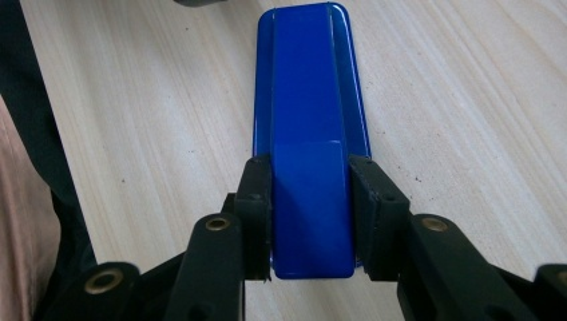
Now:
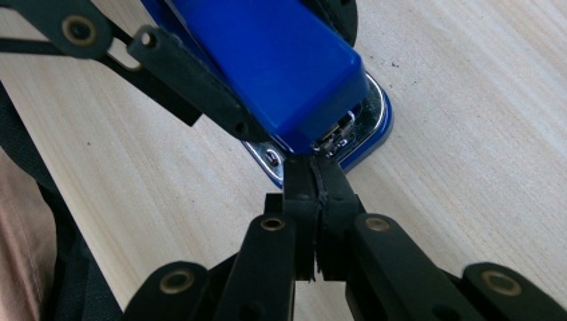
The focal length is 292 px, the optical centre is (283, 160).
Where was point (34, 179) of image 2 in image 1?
[49, 188]
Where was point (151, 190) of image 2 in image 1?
[176, 238]
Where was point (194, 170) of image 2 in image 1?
hidden
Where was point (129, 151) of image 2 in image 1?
[161, 196]
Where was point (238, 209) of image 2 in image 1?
hidden
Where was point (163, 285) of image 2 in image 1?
on the gripper
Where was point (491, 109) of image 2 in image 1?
[490, 237]
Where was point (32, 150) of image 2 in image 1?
[57, 162]
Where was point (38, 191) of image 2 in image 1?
[50, 201]
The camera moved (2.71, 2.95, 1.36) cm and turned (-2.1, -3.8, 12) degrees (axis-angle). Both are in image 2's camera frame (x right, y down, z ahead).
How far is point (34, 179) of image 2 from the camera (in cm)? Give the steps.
Same point in image 1: (49, 188)
Lens distortion: small
With the camera's turn undone = (49, 188) rotated by (2.1, 3.8, -12) degrees = (89, 220)
Shift in x = 89 - 34 = 55 px
Pixels from centre = 89 - 283 = -194 px
Depth = (focal length × move right - pixels from centre × move ahead) / shift = (292 × 2.71 - (-194) × 1.36) / 55 = (791.32 - (-263.84)) / 55 = 1055.16 / 55 = 19.2 cm
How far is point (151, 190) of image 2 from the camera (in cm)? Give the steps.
Same point in image 1: (176, 238)
Lens distortion: small
With the camera's turn undone = (176, 238) rotated by (2.1, 3.8, -12) degrees = (215, 243)
Shift in x = 215 - 151 = 64 px
Pixels from centre = 215 - 283 = -68 px
Depth = (focal length × move right - pixels from centre × move ahead) / shift = (292 × 2.71 - (-68) × 1.36) / 64 = (791.32 - (-92.48)) / 64 = 883.8 / 64 = 13.8 cm
